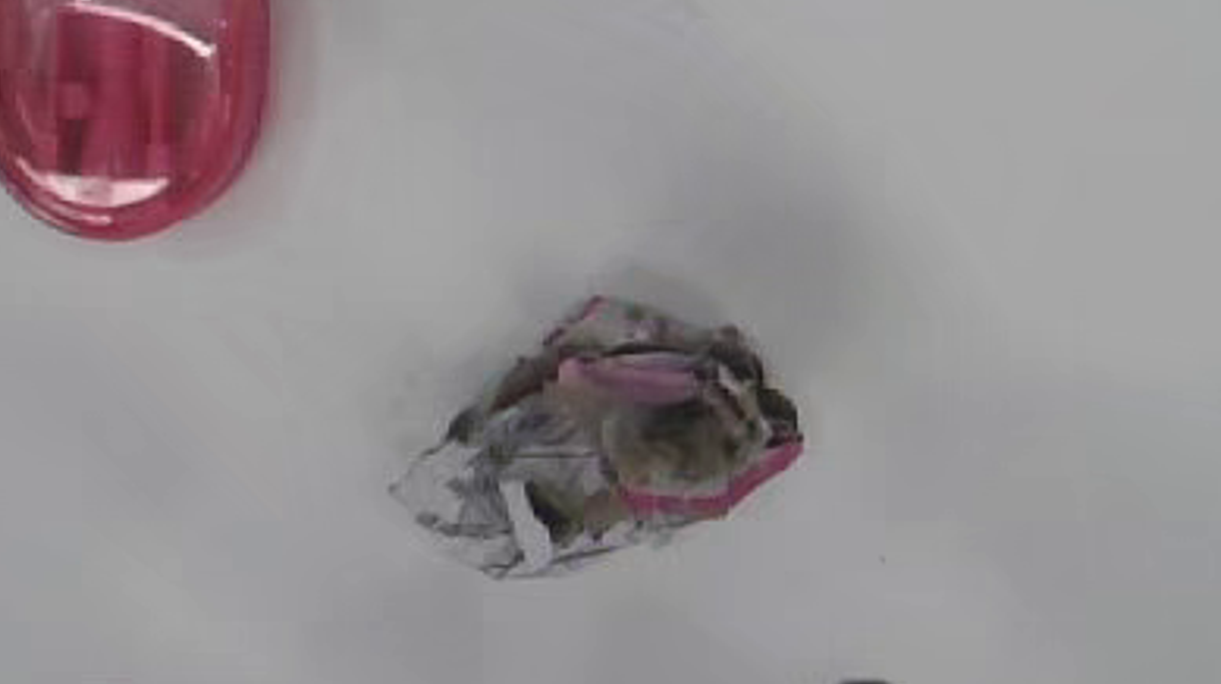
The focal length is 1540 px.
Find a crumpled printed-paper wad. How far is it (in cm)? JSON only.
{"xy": [601, 434], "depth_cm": 19.8}
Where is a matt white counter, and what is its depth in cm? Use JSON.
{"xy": [1112, 95], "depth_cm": 20.5}
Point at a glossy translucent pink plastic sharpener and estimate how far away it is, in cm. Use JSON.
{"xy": [114, 70], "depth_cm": 19.7}
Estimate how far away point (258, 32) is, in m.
0.202
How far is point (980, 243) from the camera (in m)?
0.210
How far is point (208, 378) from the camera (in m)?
0.224
